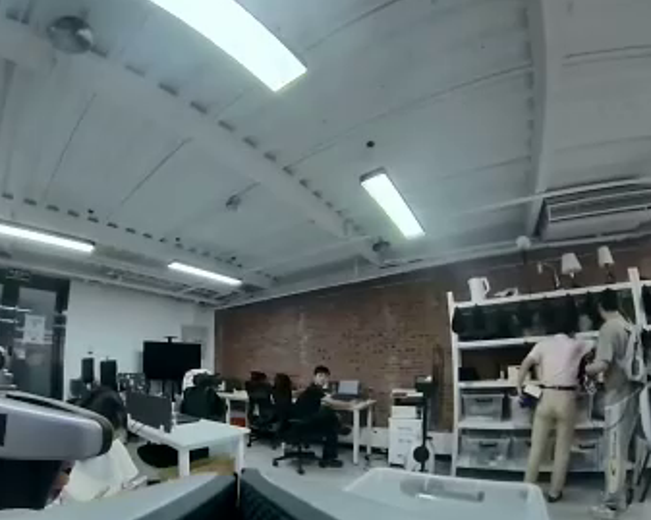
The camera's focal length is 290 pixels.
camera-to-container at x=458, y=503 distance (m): 0.6
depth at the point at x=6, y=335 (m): 2.5
